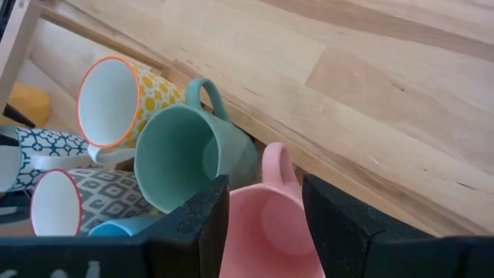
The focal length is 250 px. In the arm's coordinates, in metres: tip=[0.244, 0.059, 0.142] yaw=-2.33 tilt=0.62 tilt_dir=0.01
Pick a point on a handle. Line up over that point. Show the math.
Handle: pixel (197, 83)
Spot straight below the gripper: (324, 170)
Error right in the picture ≈ -0.094 m
Error up in the picture ≈ 0.076 m
Picture right, in the arm's axes = (cos(yaw), sin(yaw)) = (cos(-2.33), sin(-2.33)) = (-0.688, -0.725)
Picture up, in the arm's axes = (-sin(yaw), cos(yaw)) = (0.725, -0.688)
Move = error right · picture right + error up · picture up = -0.094 · (-0.688, -0.725) + 0.076 · (0.725, -0.688) = (0.120, 0.016) m
Target = tip + move = (0.244, 0.059) + (0.120, 0.016) = (0.364, 0.075) m
Length of the move = √(0.120² + 0.016²) = 0.121 m
Lined up to begin with (within 0.02 m)? 0.121 ≥ 0.02, so no
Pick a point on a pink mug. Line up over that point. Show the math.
Pink mug: pixel (270, 249)
Spot straight below the gripper: (324, 170)
Error right in the picture ≈ -0.052 m
Error up in the picture ≈ -0.079 m
Picture right, in the arm's axes = (cos(yaw), sin(yaw)) = (cos(-2.33), sin(-2.33)) = (-0.688, -0.725)
Picture up, in the arm's axes = (-sin(yaw), cos(yaw)) = (0.725, -0.688)
Move = error right · picture right + error up · picture up = -0.052 · (-0.688, -0.725) + (-0.079) · (0.725, -0.688) = (-0.021, 0.092) m
Target = tip + move = (0.244, 0.059) + (-0.021, 0.092) = (0.223, 0.151) m
Length of the move = √((-0.021)² + 0.092²) = 0.094 m
Lined up to begin with (within 0.02 m)? 0.094 ≥ 0.02, so no
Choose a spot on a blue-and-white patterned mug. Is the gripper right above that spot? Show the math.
Blue-and-white patterned mug: pixel (38, 150)
Spot straight below the gripper: (324, 170)
Error right in the picture ≈ -0.325 m
Error up in the picture ≈ 0.021 m
Picture right, in the arm's axes = (cos(yaw), sin(yaw)) = (cos(-2.33), sin(-2.33)) = (-0.688, -0.725)
Picture up, in the arm's axes = (-sin(yaw), cos(yaw)) = (0.725, -0.688)
Move = error right · picture right + error up · picture up = -0.325 · (-0.688, -0.725) + 0.021 · (0.725, -0.688) = (0.239, 0.221) m
Target = tip + move = (0.244, 0.059) + (0.239, 0.221) = (0.483, 0.280) m
Length of the move = √(0.239² + 0.221²) = 0.326 m
Lined up (within 0.02 m)? 0.326 ≥ 0.02, so no
